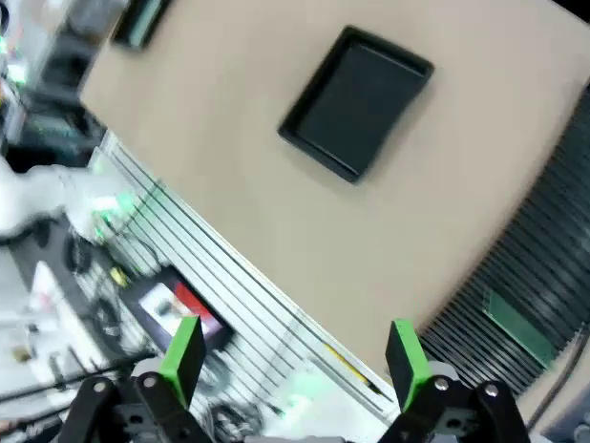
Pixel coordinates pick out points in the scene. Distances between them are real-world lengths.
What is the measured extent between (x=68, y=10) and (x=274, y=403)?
179.5 centimetres

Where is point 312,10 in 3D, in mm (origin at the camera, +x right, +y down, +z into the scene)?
(29, -333, 468)

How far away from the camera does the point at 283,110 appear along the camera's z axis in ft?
1.615

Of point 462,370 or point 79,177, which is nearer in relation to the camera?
point 462,370

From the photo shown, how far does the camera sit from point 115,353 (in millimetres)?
843

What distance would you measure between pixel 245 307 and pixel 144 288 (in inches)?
9.20

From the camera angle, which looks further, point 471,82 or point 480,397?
point 471,82

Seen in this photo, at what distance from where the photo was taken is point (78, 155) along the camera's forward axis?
2.023 meters

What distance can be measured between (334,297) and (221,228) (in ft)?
0.691

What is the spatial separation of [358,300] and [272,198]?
19.2 centimetres

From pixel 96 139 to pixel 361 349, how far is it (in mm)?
2018

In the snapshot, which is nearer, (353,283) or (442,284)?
(442,284)

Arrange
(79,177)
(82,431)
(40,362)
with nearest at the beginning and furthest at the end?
(82,431)
(79,177)
(40,362)

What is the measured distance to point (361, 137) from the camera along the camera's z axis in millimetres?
445

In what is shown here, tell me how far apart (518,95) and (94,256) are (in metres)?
0.990

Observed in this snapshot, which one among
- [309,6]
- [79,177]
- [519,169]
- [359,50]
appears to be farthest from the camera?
[79,177]

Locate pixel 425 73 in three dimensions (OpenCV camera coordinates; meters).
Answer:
(0.169, -0.192, 0.394)

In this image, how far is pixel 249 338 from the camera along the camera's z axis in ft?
2.228

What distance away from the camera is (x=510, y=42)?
13.90 inches

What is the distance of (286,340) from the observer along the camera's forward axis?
0.643 meters

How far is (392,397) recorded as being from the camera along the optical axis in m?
0.559

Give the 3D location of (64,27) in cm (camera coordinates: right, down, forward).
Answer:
(-129.5, -111.2, 138.5)

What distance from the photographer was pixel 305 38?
0.475 meters
